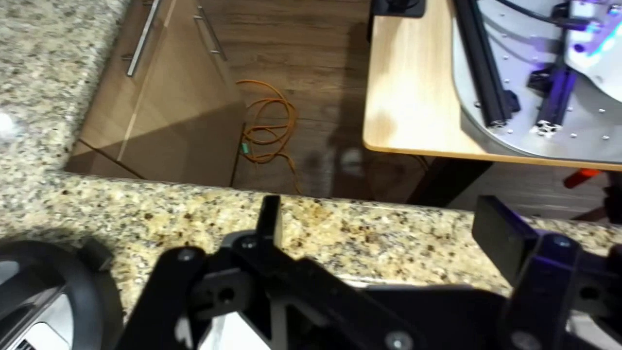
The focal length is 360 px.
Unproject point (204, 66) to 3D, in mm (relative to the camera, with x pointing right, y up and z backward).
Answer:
(-321, 322, -1054)

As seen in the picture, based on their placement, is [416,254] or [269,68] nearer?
[416,254]

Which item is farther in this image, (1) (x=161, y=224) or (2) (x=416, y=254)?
(1) (x=161, y=224)

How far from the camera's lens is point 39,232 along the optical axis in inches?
18.17

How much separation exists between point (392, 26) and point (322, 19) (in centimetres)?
120.8

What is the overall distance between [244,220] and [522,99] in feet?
1.43

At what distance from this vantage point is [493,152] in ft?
1.74

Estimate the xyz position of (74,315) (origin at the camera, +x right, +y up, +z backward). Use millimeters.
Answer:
(-252, -148, -377)

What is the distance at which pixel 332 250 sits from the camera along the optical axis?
0.42m

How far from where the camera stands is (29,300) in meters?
0.36

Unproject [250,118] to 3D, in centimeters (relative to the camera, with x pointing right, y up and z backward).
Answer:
(-27.3, 25.0, -156.9)

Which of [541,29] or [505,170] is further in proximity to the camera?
[505,170]

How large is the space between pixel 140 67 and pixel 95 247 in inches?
16.73

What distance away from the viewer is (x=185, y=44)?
91.2cm

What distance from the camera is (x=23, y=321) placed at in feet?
1.19

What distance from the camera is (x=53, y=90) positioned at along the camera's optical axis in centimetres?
54.7

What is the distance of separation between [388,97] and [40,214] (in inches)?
20.80

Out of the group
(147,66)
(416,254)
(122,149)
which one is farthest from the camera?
(147,66)

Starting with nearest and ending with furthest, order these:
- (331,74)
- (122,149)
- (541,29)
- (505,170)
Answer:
(541,29)
(122,149)
(505,170)
(331,74)

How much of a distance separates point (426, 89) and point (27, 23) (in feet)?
2.23

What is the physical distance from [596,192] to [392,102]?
1208 millimetres

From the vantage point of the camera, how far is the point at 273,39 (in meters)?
1.71

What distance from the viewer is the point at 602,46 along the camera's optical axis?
0.50m
